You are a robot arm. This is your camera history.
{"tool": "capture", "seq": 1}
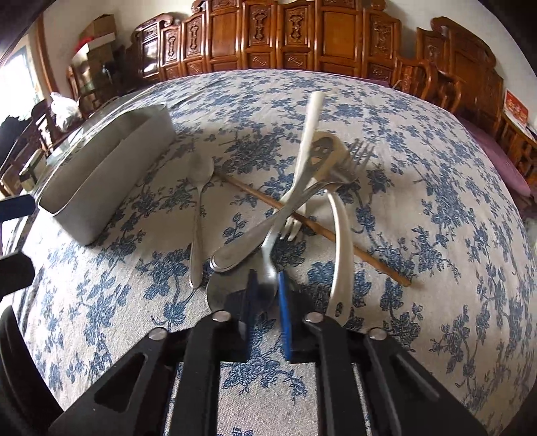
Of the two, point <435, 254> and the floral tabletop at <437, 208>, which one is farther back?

floral tabletop at <437, 208>

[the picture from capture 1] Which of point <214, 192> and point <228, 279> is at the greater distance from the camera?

point <214, 192>

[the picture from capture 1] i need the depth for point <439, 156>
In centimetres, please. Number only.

21.4

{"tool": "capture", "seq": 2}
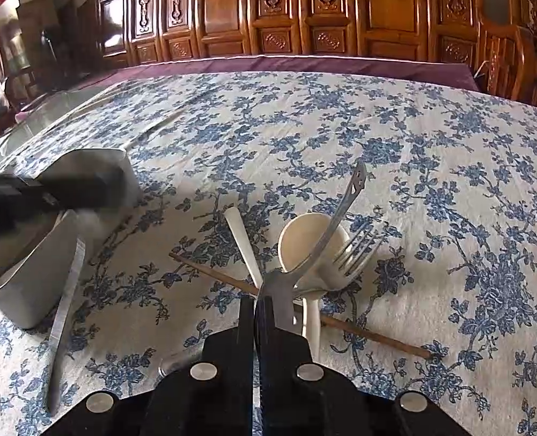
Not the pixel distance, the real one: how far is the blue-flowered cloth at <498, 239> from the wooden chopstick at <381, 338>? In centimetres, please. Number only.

15.3

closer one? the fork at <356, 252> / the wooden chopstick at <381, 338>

wooden chopstick

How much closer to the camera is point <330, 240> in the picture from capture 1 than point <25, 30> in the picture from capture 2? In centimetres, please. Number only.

116.4

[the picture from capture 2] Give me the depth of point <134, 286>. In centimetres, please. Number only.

25.6

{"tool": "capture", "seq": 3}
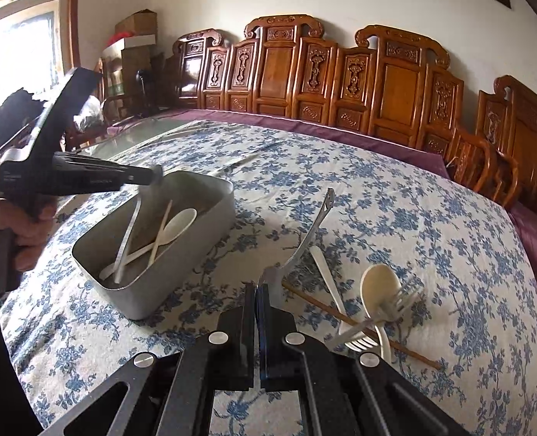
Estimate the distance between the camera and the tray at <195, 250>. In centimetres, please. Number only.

25.7

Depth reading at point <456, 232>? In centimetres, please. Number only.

33.0

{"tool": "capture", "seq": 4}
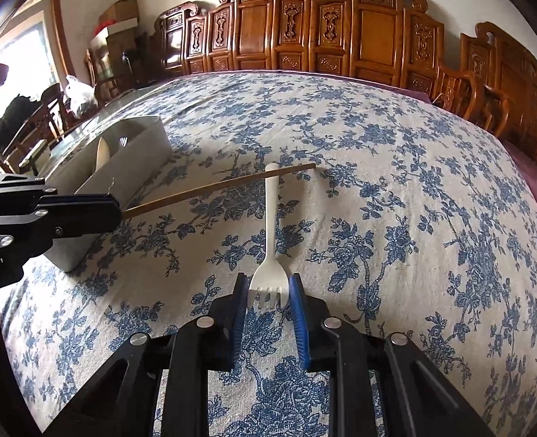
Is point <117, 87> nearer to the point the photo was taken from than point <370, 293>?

No

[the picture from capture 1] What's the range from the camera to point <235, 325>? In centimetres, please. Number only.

7.4

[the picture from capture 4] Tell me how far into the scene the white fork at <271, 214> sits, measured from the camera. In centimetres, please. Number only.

16.6

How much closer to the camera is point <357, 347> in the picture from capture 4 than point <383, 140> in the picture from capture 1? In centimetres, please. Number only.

17.0

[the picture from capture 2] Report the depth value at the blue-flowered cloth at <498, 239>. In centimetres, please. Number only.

24.3

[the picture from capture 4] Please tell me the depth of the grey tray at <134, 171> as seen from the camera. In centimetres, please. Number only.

20.5

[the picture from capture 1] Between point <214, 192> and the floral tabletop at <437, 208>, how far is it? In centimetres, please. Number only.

22.5

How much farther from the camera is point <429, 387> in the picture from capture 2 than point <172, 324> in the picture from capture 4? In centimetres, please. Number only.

4.3

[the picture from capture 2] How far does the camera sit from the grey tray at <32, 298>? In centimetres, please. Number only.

21.9

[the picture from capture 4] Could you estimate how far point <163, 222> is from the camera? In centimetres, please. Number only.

18.3

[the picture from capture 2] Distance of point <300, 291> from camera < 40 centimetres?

Yes

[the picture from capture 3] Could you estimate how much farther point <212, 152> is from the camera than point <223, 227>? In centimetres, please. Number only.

24.4

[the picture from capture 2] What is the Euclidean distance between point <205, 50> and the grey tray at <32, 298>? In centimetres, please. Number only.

140.8

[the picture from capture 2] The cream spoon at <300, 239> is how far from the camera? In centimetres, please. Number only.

24.0

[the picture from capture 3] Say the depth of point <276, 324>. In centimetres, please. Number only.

8.9

